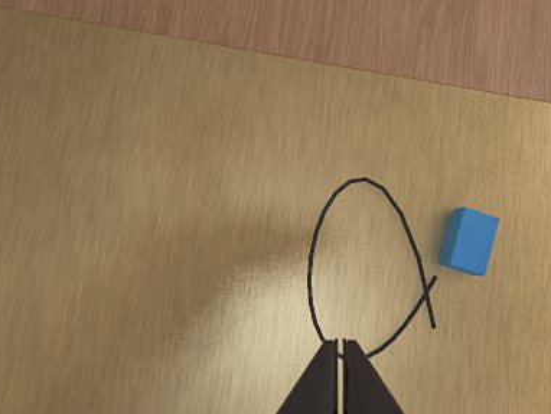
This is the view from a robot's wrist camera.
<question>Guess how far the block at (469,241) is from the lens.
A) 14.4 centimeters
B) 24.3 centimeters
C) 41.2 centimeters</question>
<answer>C</answer>
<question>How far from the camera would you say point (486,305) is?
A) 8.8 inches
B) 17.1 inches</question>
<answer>B</answer>
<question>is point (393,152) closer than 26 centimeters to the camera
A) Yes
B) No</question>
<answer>B</answer>
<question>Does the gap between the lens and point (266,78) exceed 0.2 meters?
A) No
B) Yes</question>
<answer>B</answer>
